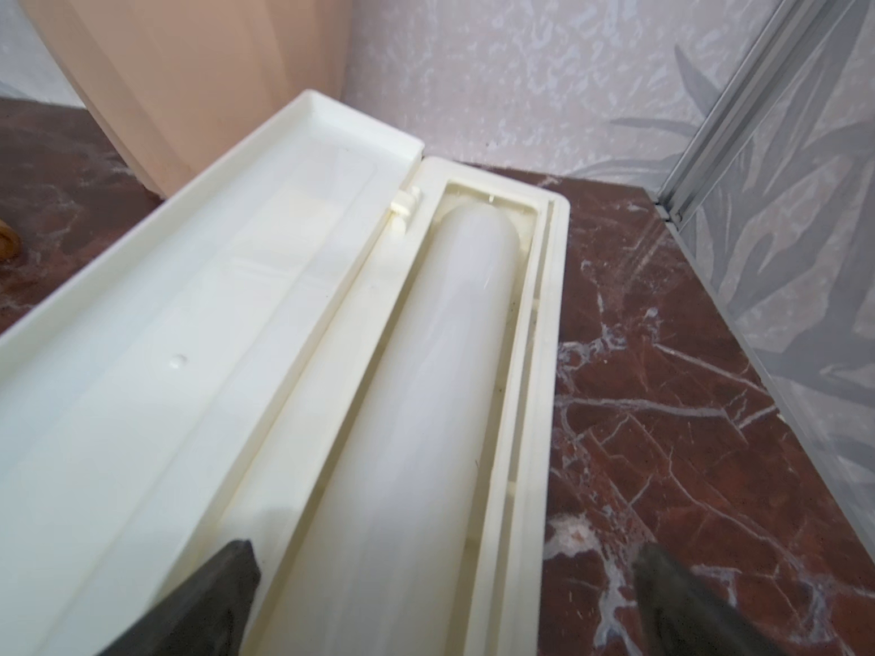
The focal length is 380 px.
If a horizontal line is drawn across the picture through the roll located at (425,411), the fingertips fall below it.
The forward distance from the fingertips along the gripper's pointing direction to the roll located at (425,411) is 46 mm.
